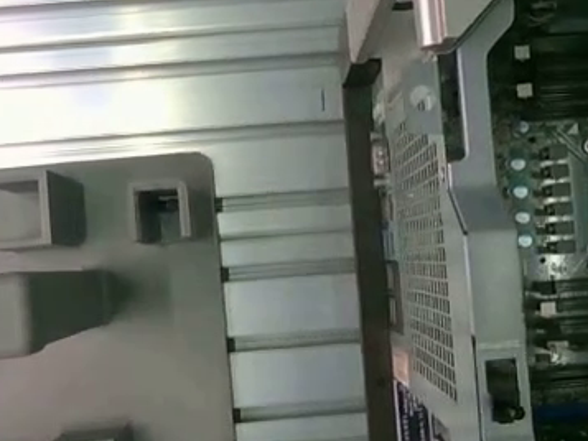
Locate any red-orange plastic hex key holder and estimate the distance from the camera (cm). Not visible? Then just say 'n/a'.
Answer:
n/a
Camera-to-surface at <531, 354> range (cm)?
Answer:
Looks like 35.0 cm.
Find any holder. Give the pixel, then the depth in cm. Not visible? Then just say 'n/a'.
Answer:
<15, 372>, 35.4 cm
